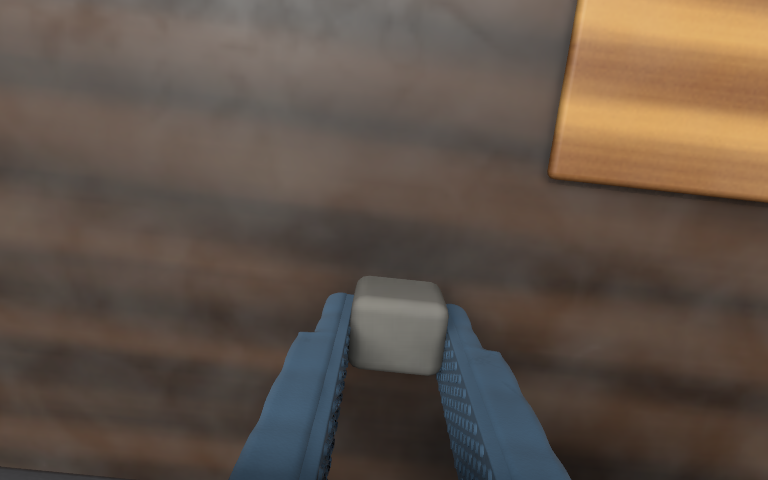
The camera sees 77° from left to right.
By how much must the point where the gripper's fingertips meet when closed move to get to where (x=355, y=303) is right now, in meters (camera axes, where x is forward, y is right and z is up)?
(-0.036, -0.014, 0.014)

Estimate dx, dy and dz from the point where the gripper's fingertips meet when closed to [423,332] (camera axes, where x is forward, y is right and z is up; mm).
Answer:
(-37, 10, 4)

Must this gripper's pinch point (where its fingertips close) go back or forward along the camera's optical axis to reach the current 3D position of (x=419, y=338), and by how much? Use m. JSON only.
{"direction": "back", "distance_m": 0.036}

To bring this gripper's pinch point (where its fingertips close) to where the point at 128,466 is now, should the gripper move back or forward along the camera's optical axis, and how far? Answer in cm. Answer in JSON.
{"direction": "forward", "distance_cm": 2.2}

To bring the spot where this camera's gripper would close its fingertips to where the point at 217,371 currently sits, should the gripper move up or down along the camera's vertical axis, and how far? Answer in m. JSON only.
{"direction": "down", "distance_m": 0.023}

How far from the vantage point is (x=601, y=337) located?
213 millimetres

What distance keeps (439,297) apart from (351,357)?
0.039m

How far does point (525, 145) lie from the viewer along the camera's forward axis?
196 millimetres

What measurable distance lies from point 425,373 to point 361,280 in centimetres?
4.4

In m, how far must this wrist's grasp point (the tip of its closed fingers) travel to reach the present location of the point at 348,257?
0.035

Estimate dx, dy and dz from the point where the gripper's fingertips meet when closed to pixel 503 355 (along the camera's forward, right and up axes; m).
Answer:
(0.010, 0.049, -0.015)

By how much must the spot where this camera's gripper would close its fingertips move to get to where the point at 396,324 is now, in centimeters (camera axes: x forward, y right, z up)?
(-3.7, 0.0, 0.7)

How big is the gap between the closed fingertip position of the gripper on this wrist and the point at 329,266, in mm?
37

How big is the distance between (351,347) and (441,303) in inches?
1.41

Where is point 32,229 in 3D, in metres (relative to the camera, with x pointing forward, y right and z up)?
(0.204, -0.149, 0.004)

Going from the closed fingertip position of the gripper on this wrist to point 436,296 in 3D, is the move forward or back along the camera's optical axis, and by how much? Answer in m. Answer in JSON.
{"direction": "back", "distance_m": 0.027}

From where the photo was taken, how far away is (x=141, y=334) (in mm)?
213

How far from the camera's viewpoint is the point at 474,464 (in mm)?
113

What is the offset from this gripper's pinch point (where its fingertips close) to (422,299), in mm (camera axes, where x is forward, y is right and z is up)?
(-33, 10, 15)

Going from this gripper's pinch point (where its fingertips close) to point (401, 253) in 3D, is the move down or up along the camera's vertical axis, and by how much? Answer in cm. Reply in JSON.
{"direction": "up", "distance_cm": 3.1}
